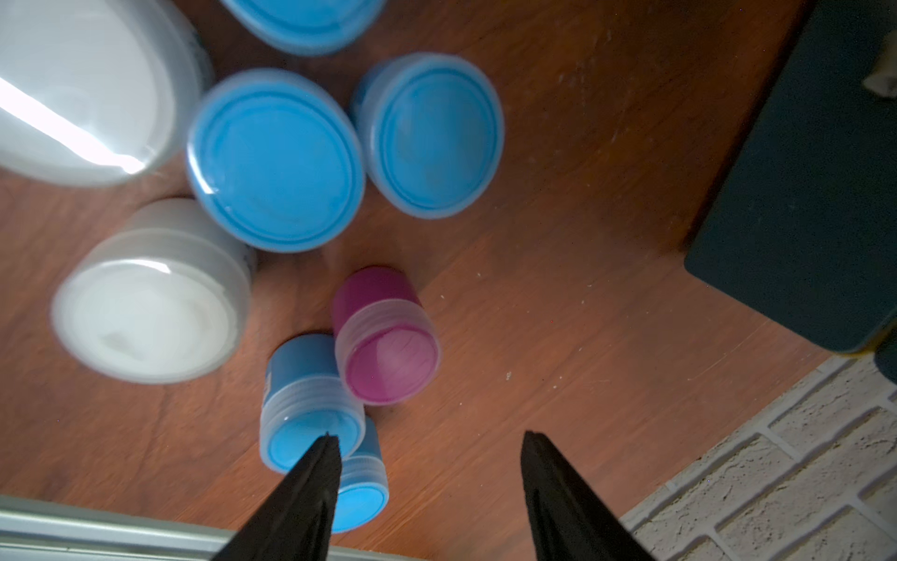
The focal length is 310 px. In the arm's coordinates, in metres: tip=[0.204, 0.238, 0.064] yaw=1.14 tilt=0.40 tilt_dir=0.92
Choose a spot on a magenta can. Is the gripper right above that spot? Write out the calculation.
Magenta can: pixel (388, 349)
Spot straight below the gripper: (416, 399)
Offset right in the image ≈ -0.008 m
Offset up in the image ≈ 0.023 m
Image right, in the arm's axes = (cos(yaw), sin(yaw)) = (cos(1.14), sin(1.14)) = (0.418, 0.909)
Image up, in the arm's axes = (-sin(yaw), cos(yaw)) = (-0.909, 0.418)
Move = offset right × image right + offset up × image up = -0.008 × (0.418, 0.909) + 0.023 × (-0.909, 0.418) = (-0.024, 0.002) m
Goal = tip + move = (0.204, 0.238) + (-0.024, 0.002) = (0.180, 0.240) m
Length of the move = √((-0.024)² + 0.002²) = 0.024 m
Lined up (within 0.02 m)? 0.024 ≥ 0.02, so no
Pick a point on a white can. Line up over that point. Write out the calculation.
White can: pixel (145, 300)
Spot straight below the gripper: (416, 399)
Offset right in the image ≈ -0.060 m
Offset up in the image ≈ 0.053 m
Image right, in the arm's axes = (cos(yaw), sin(yaw)) = (cos(1.14), sin(1.14)) = (0.418, 0.909)
Image up, in the arm's axes = (-sin(yaw), cos(yaw)) = (-0.909, 0.418)
Move = offset right × image right + offset up × image up = -0.060 × (0.418, 0.909) + 0.053 × (-0.909, 0.418) = (-0.073, -0.032) m
Goal = tip + move = (0.204, 0.238) + (-0.073, -0.032) = (0.131, 0.206) m
Length of the move = √((-0.073)² + (-0.032)²) = 0.080 m
Lined up already (within 0.02 m)? 0.080 ≥ 0.02, so no
